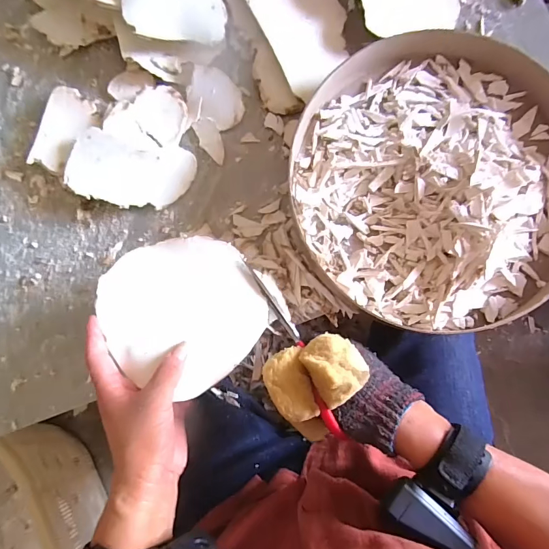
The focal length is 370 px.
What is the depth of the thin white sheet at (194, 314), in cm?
34.0
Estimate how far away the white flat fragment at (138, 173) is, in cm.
40.6
